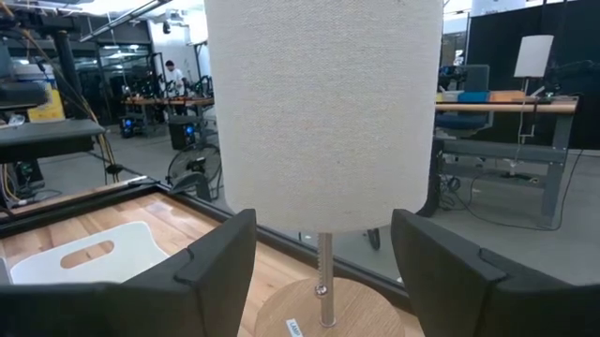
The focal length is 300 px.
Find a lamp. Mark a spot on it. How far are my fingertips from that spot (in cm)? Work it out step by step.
Where the fingertips would meet: pixel (329, 221), depth ~ 10.9 cm
Lamp: pixel (323, 64), depth ~ 17.1 cm
Forward = object depth - fingertip depth = 17.1 - 10.9 = 6.2 cm
Right of the fingertips ~ 0.3 cm
Down from the fingertips ~ -7.8 cm
Total distance = sqrt(forward**2 + right**2 + down**2) = sqrt(6.2**2 + 0.3**2 + (-7.8)**2) = 10.0 cm
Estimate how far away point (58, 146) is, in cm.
82.6
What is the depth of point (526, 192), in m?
2.362
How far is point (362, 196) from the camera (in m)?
0.189
